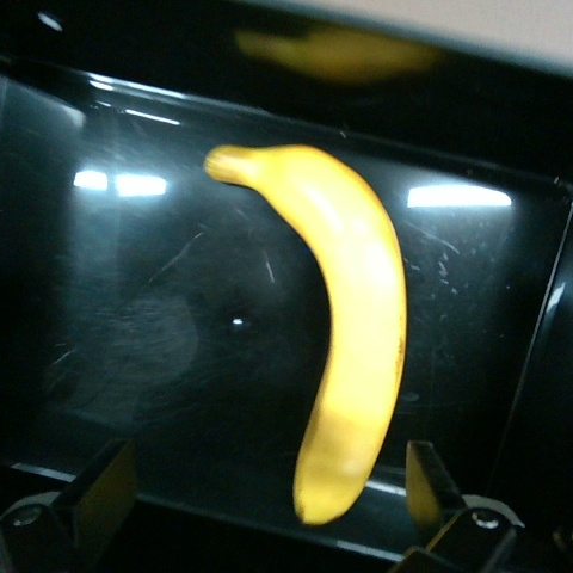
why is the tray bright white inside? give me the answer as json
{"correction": "the tray isn't white, it's black"}
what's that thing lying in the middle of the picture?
a yellow banana
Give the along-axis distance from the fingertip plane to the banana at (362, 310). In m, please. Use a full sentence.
Along the tool axis, the banana at (362, 310) sits beyond the tool tip by 0.040 metres.
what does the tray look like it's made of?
it looks like it's made of shiny, scratched plastic.
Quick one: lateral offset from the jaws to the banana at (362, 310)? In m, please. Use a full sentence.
Centering the tool tip on the banana at (362, 310) calls for a sideways translation of 0.037 metres to the right.
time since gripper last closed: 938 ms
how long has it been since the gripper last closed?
it's been 938 ms since the gripper last closed.
